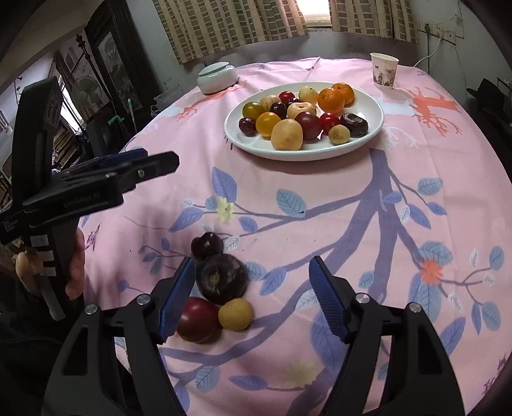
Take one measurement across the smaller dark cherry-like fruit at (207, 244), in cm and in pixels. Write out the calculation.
True size ≈ 3.3 cm
Opposite edges: (191, 251), (222, 239)
Size in pixels = √((222 − 191)² + (251 − 239)²) = 33 px
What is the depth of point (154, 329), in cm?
6.0
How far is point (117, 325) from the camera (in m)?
0.058
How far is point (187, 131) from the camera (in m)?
0.403
